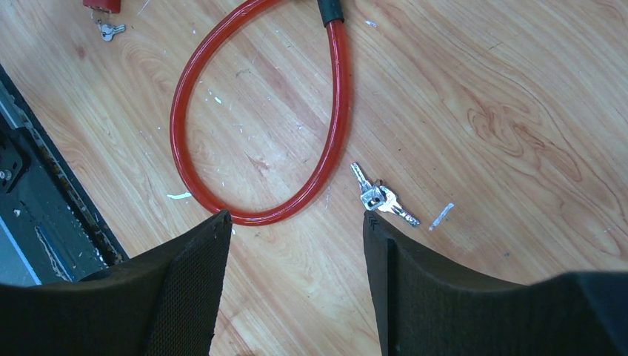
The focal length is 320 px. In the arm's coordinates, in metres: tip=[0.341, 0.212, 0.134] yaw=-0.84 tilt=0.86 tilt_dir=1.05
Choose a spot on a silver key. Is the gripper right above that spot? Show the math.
Silver key: at (372, 196)
Where the gripper would land: (354, 191)
Gap right in the image ~ 0.016 m
Gap up in the image ~ -0.002 m
Image right, in the arm's axes = (cos(yaw), sin(yaw)) = (cos(-0.84), sin(-0.84)) = (0.667, -0.745)
Image up, in the arm's axes = (-sin(yaw), cos(yaw)) = (0.745, 0.667)
Move = gap right * image right + gap up * image up = 0.016 * (0.667, -0.745) + (-0.002) * (0.745, 0.667) = (0.009, -0.013) m
New position = tip + move = (0.341, 0.212) + (0.009, -0.013) = (0.350, 0.199) m
Distance to move = sqrt(0.009**2 + (-0.013)**2) = 0.016 m
Lined up (within 0.02 m)? 0.016 < 0.02, so yes
